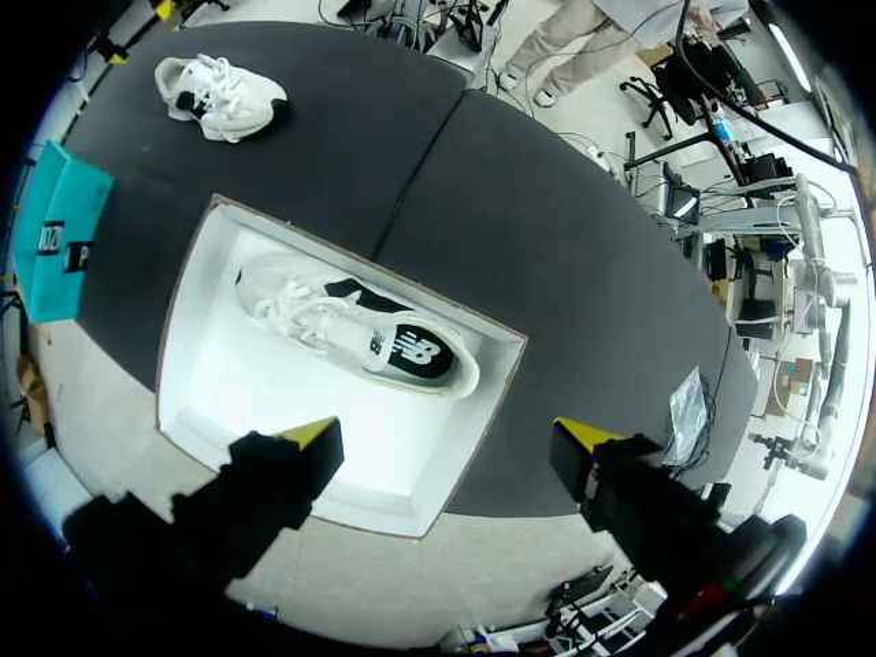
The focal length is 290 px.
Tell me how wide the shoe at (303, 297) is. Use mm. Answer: Approximately 82 mm
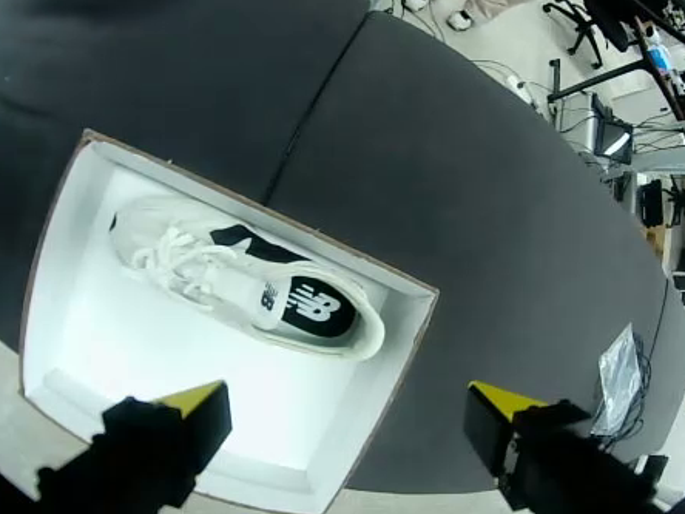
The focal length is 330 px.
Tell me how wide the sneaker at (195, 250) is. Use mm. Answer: Approximately 82 mm
